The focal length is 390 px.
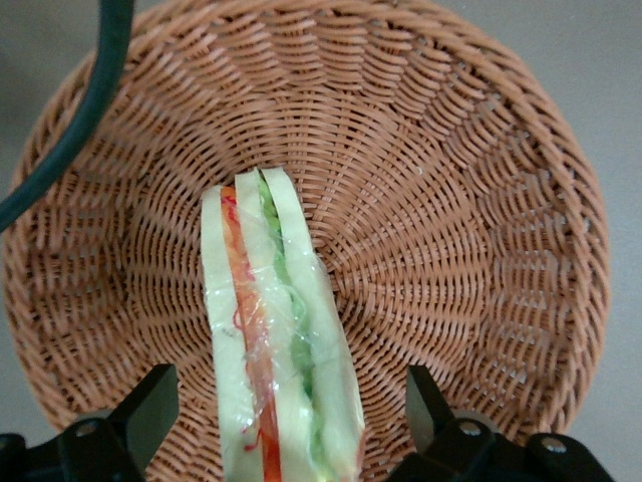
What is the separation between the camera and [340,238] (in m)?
0.22

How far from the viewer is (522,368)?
0.663 feet

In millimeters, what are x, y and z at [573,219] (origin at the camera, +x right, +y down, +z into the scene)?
(110, -12, 171)

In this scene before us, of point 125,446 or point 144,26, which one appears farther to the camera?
point 144,26

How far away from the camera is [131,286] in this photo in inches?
9.24

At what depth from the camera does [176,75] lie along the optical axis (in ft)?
0.62

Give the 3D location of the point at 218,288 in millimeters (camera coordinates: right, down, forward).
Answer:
(-44, 18, 163)

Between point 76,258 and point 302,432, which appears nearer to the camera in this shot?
point 302,432

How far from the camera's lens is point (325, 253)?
221 millimetres

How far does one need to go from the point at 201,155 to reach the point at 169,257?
2.47 inches

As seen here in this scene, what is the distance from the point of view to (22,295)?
19.3 centimetres

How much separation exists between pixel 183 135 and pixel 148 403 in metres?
0.15

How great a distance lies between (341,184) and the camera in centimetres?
21.4

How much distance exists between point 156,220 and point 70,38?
0.12 m

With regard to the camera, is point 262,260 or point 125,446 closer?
point 125,446

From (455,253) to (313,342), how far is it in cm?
10.9

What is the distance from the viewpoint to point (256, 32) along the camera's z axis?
0.18 metres

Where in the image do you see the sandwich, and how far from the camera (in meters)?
(276, 342), 0.146 meters
